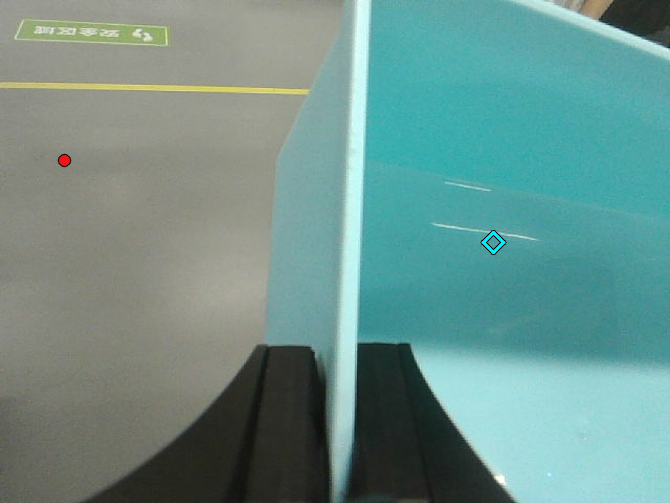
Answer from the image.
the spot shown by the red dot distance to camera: 1.8m
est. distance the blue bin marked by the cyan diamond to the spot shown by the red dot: 1.8m
